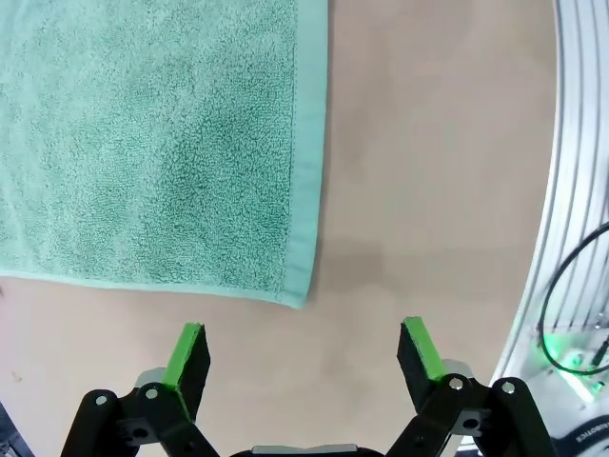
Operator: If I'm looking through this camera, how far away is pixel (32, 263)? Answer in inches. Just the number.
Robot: 9.0
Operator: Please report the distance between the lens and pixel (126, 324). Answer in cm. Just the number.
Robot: 23.4
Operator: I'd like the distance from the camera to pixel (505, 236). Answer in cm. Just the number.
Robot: 18.9
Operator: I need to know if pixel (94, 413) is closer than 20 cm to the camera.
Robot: Yes.
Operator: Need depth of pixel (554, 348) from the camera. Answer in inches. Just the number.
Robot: 13.9
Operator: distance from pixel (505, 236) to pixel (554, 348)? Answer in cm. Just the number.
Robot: 30.5
